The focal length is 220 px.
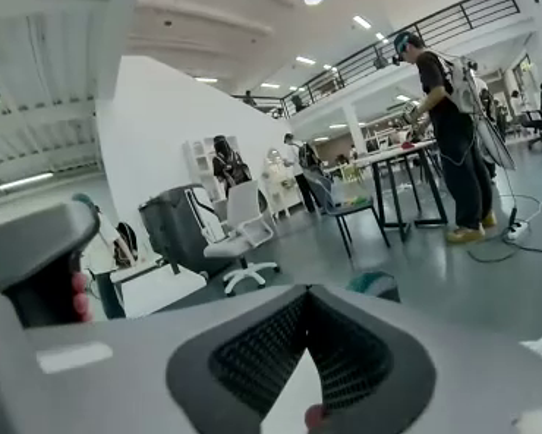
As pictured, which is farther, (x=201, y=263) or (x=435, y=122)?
(x=201, y=263)

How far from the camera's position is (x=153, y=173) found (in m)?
3.08

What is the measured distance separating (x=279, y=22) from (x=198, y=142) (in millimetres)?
6048

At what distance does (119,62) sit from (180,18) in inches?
196.54

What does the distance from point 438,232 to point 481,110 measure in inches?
40.27

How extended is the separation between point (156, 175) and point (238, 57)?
7.20m

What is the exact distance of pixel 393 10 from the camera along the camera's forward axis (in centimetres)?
366.6

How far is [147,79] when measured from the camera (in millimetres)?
3131

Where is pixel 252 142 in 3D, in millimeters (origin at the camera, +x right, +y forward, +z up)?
(-422, 4566, 1567)

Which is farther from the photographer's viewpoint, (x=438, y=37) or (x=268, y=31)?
(x=268, y=31)

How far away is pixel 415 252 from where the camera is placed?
1434 mm

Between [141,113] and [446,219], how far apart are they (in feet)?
13.67

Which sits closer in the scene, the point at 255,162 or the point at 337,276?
the point at 337,276

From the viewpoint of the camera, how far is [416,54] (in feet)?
3.55

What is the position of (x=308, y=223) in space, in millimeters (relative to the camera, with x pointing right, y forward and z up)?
(590, 3507, -113)

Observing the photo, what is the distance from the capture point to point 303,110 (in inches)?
270.10

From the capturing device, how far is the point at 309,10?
5096 millimetres

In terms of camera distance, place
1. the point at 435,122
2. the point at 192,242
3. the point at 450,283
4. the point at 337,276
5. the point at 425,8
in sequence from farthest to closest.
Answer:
the point at 425,8, the point at 192,242, the point at 337,276, the point at 435,122, the point at 450,283

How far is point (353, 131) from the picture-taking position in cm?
590.1

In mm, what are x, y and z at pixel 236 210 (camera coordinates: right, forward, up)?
(-323, 2090, 58)

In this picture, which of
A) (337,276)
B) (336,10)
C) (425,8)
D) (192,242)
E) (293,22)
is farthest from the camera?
(293,22)

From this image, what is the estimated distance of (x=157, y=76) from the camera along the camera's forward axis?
10.767 feet

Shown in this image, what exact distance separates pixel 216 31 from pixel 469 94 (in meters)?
7.65
